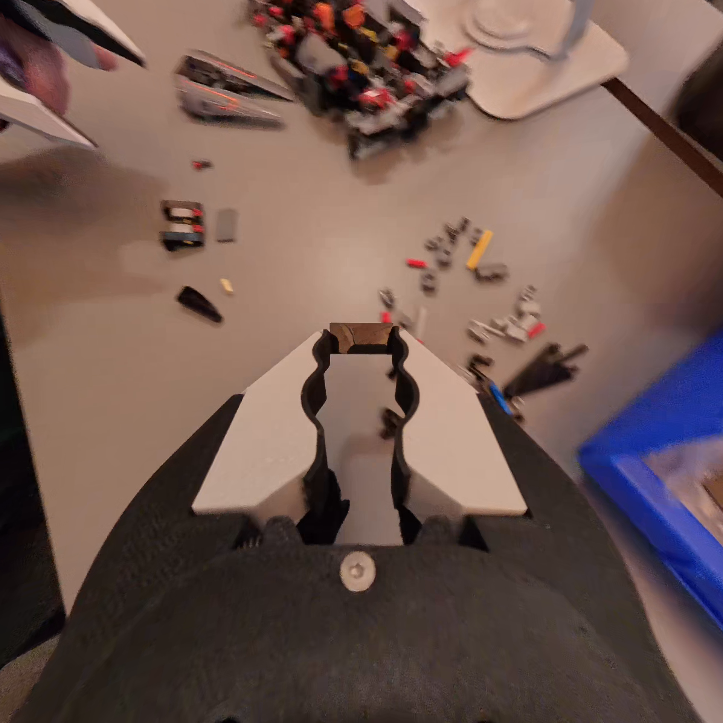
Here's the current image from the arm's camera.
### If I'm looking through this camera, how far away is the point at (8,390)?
24.4 centimeters

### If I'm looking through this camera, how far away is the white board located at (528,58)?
30.6 centimeters

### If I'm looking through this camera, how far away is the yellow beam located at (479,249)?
24.7 centimeters

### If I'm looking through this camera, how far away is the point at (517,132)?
28.6 centimeters

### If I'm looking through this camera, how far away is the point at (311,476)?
7.0 centimeters

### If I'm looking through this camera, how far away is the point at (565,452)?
20.8 centimeters

